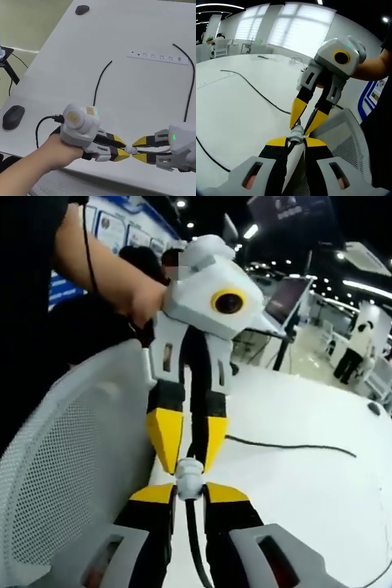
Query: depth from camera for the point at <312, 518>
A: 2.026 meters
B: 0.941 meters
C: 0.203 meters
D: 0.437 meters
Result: C: 0.203 meters
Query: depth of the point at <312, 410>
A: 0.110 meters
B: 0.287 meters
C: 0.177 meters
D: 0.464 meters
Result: D: 0.464 meters
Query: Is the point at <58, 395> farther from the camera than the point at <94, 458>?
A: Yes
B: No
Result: B: No
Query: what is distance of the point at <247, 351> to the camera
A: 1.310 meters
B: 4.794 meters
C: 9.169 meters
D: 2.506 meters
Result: D: 2.506 meters
